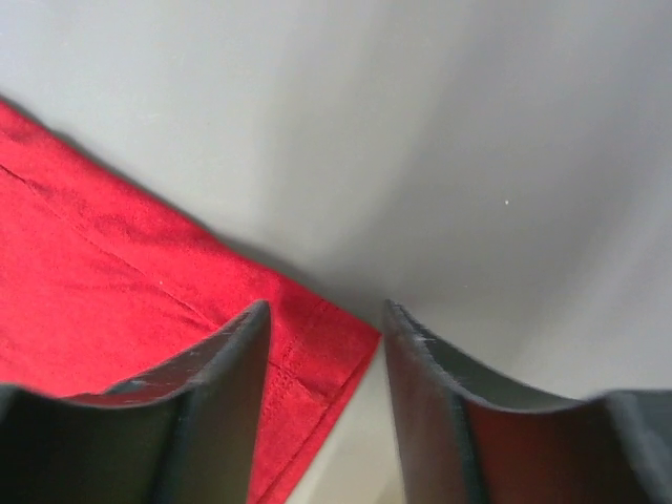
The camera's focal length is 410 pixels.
Looking at this photo, what's the depth of the surface at (189,382) in mm?
Roughly 78 mm
depth of the surface at (276,303)
(in mm)
Roughly 163 mm
Need depth of the surface at (155,481) from the camera. (in mm)
Roughly 59 mm
How far is the surface at (146,232) from where the picture was taken in mm?
Roughly 171 mm
Which of the two, the surface at (567,24) or the surface at (35,348), is further from the camera?
The surface at (35,348)
